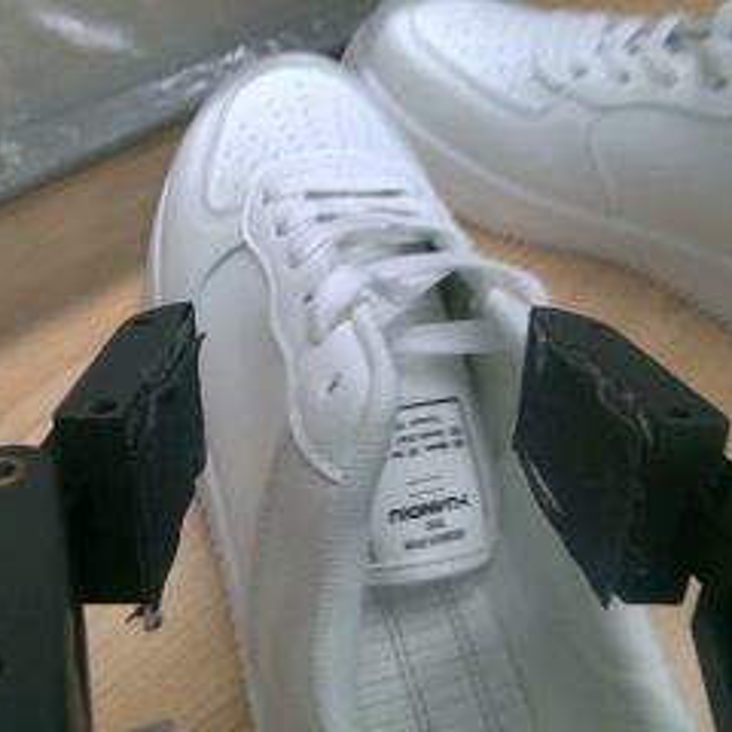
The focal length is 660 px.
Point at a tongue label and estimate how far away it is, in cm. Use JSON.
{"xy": [431, 541], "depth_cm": 16.8}
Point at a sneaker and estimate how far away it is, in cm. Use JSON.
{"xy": [425, 623], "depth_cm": 17.6}
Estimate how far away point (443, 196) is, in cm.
28.5
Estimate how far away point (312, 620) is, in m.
0.124
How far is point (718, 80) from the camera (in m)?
0.233
